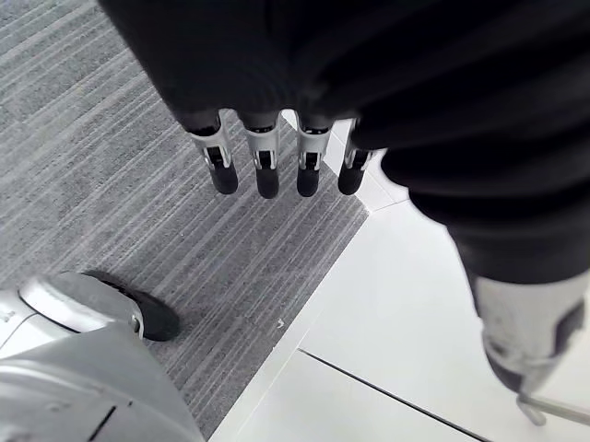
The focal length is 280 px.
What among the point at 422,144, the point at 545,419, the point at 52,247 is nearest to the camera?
the point at 422,144

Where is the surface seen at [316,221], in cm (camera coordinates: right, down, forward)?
(3.5, -1.1, 67.9)

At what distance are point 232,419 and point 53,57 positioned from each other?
749 mm

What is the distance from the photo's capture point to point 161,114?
0.578m

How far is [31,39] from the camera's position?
503 mm

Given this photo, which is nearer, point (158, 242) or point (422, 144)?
point (422, 144)

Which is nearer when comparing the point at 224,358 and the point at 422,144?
the point at 422,144

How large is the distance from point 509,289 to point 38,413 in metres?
0.212

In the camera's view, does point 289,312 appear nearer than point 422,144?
No

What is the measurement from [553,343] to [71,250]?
2.052 ft

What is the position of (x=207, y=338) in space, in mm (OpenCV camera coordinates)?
(-186, 223, 550)

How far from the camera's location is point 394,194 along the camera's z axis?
64.1 centimetres

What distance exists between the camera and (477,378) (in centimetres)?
24.5

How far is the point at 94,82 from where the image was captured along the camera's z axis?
0.538 metres

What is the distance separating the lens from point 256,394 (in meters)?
0.519

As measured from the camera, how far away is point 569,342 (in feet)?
0.340

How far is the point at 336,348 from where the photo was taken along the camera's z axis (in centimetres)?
44.0

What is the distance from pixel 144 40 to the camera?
6.2 centimetres

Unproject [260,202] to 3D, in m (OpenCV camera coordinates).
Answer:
(-0.095, -0.054, 0.633)

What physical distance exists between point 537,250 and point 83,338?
25.5cm

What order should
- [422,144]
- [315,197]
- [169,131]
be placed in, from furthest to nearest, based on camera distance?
[315,197] → [169,131] → [422,144]

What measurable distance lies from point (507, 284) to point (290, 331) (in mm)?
564

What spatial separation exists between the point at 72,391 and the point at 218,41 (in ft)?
0.643
